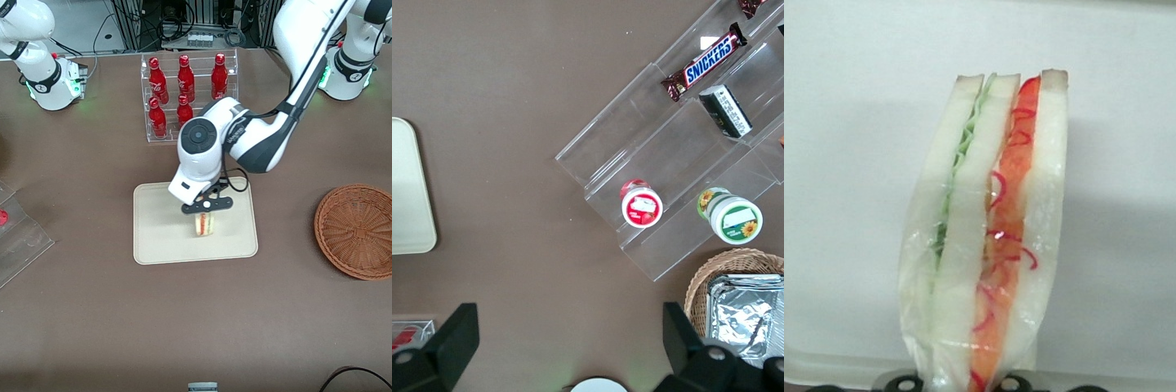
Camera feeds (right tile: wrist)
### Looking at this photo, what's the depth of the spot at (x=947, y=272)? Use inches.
5.1 in

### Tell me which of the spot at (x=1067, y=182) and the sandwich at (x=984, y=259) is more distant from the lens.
The spot at (x=1067, y=182)

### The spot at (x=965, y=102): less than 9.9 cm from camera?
No

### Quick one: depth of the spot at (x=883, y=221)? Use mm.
292 mm

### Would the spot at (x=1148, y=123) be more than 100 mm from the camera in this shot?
Yes

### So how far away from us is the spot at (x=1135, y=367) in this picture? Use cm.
29.8 cm

